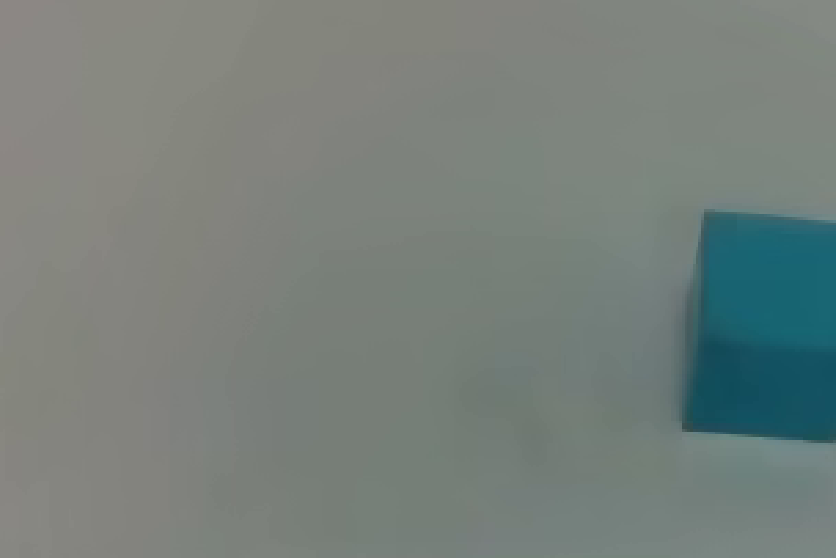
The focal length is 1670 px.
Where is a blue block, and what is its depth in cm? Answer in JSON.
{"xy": [776, 331], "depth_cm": 39.4}
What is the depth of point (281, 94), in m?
0.482
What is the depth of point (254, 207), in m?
0.459
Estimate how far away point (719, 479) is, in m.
0.419
